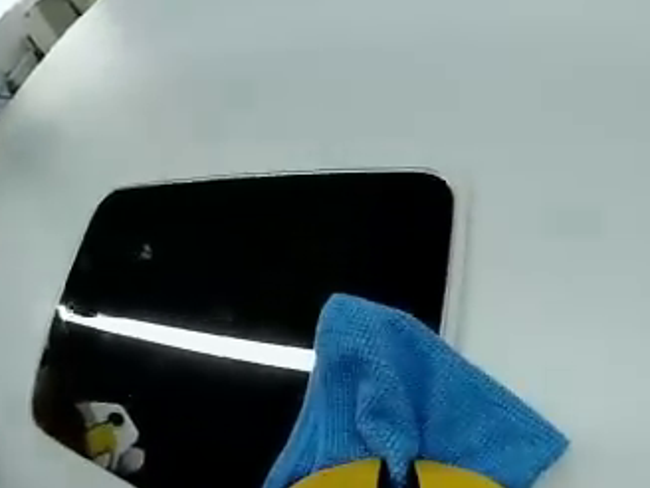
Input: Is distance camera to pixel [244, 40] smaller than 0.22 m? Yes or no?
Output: No.
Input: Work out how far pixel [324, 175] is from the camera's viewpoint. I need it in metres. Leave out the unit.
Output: 0.20
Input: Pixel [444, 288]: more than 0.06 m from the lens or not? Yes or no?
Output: Yes.
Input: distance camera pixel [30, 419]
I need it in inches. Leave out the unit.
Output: 8
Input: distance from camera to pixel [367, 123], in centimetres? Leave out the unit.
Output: 21
